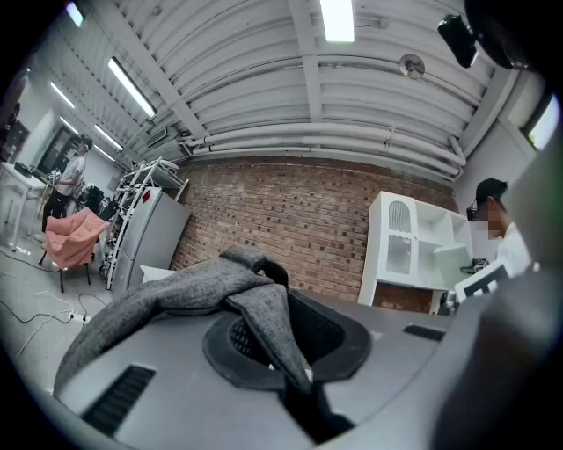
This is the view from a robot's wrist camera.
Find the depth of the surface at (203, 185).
73.3 in
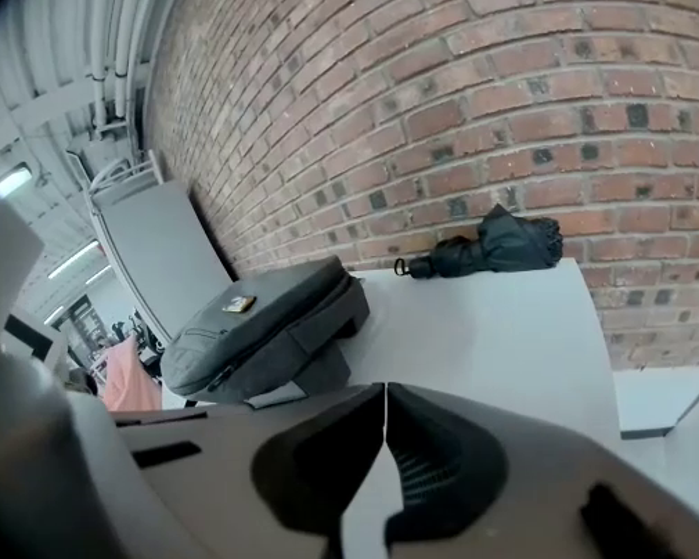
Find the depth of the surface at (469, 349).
8.6 in
